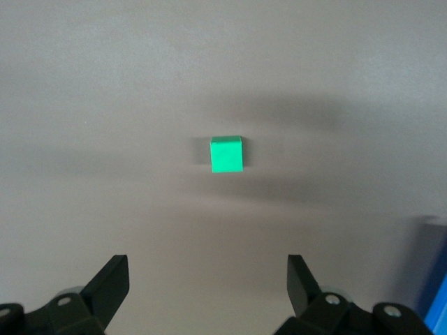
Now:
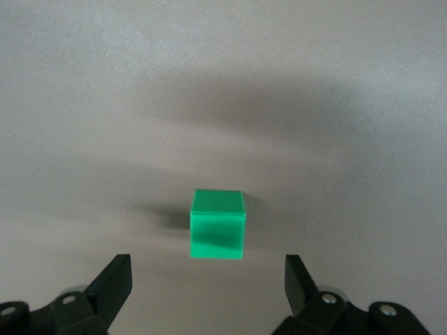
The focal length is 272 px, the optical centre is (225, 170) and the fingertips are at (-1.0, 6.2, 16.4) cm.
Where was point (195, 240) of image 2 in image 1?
[214, 160]
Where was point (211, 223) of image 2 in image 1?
[222, 148]
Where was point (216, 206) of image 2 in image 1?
[226, 141]
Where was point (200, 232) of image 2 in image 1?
[217, 154]
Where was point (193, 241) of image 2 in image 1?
[213, 160]
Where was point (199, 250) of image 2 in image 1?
[219, 168]
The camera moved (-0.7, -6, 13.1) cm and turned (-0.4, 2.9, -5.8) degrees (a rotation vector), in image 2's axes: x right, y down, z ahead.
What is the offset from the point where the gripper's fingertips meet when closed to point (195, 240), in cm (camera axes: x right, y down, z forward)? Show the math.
Same point in image 1: (214, 160)
Lens distortion: small
With the camera's turn undone = (214, 160) rotated by (0.4, -2.9, 5.8) degrees = (201, 156)
Shift in y = 156 - 240 = -84 px
Pixels from centre = 156 - 170 = -14 px
Depth = (focal length * move down - pixels from centre * move ahead) / shift = (272 * (-6) - (-14) * 13.1) / (-84) = (-1632 - (-183.4)) / (-84) = -1448.6 / (-84) = 17.2 cm
Right of the camera = (x - centre x) * depth / focal length = (195 - 225) * 17.2 / 272 = -1.9 cm
Down from the camera = (y - centre y) * depth / focal length = (240 - 170) * 17.2 / 272 = 4.4 cm
From the fingertips = (right, down, depth) - fingertips = (-1.9, 4.4, 17.2) - (-1.0, 6.2, 16.4) = (-0.9, -1.8, 0.8) cm
Between the fingers? maybe
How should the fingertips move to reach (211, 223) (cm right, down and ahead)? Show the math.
Same point in image 1: (222, 148)
Lens distortion: small
With the camera's turn undone = (222, 148) rotated by (0.4, -2.9, 5.8) degrees = (211, 145)
Shift in y = 145 - 223 = -78 px
Pixels from centre = 145 - 170 = -25 px
Depth = (focal length * move down - pixels from centre * move ahead) / shift = (272 * (-6) - (-25) * 13.1) / (-78) = (-1632 - (-327.5)) / (-78) = -1304.5 / (-78) = 16.7 cm
Right of the camera = (x - centre x) * depth / focal length = (211 - 225) * 16.7 / 272 = -0.9 cm
Down from the camera = (y - centre y) * depth / focal length = (223 - 170) * 16.7 / 272 = 3.3 cm
From the fingertips = (right, down, depth) - fingertips = (-0.9, 3.3, 16.7) - (-1.0, 6.2, 16.4) = (0.1, -2.9, 0.3) cm
Between the fingers? no
